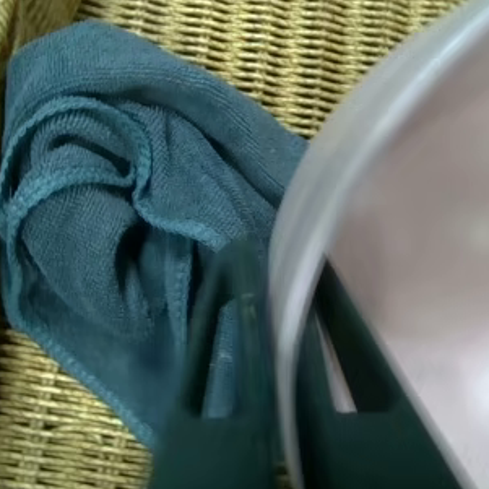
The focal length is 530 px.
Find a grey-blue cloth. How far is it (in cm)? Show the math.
Location: (151, 158)
Edges: (33, 339), (189, 63)
Size in pixels = √((189 − 33)² + (339 − 63)²) = 317 px
Physical size ≈ 11.2 cm
Depth = focal length × physical size ÷ size in pixels = 530 × 11.2 ÷ 317 = 18.7 cm
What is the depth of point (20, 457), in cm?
19.9
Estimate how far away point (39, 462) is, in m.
0.200
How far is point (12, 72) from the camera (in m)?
0.177
